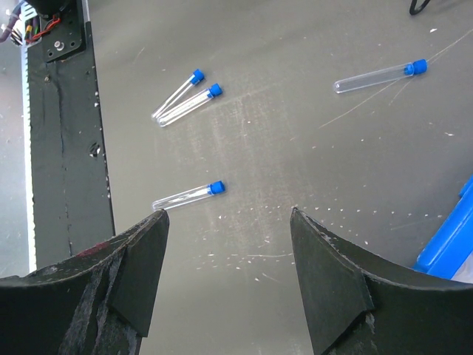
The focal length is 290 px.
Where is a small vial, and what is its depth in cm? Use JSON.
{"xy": [205, 95], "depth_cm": 34.5}
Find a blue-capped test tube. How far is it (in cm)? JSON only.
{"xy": [414, 68], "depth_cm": 28.3}
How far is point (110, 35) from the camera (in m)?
0.415
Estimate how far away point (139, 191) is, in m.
0.349
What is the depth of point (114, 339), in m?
0.083
